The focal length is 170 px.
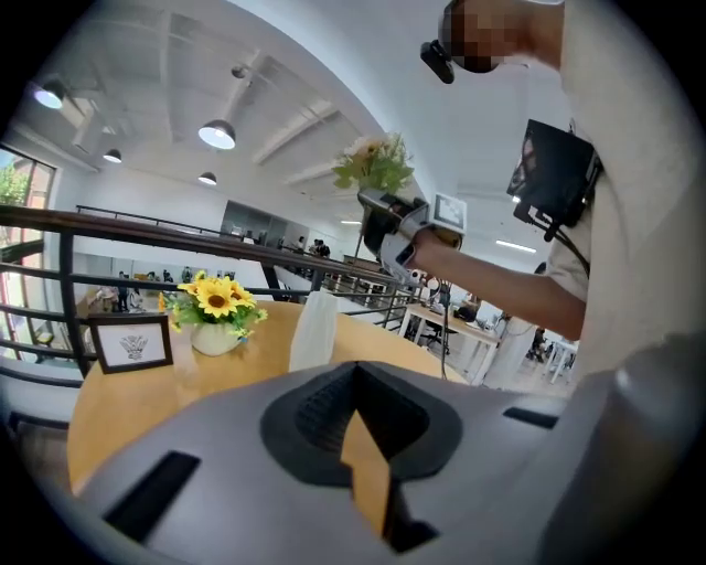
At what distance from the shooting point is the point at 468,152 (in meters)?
2.130

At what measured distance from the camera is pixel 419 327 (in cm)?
234.5

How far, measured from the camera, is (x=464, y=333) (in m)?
1.291

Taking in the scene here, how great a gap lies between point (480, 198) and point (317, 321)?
457.0cm

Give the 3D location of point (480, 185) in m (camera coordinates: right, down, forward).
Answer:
(2.664, -2.056, 2.743)

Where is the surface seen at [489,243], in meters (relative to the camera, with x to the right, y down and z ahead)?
(4.439, -1.303, 4.555)

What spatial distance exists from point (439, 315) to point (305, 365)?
5.494 ft

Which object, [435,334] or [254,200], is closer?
[435,334]

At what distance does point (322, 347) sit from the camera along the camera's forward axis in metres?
0.255

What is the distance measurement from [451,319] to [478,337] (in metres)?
0.346

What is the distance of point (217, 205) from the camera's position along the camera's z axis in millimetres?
3905

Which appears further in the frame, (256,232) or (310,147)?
(256,232)

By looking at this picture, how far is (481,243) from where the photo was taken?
15.376 feet

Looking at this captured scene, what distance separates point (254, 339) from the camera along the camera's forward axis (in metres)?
0.400

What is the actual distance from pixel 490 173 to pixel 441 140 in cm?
134.1

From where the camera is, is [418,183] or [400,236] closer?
[400,236]

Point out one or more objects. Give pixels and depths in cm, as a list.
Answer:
- vase (314, 330): 25.0 cm

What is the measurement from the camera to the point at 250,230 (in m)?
5.035
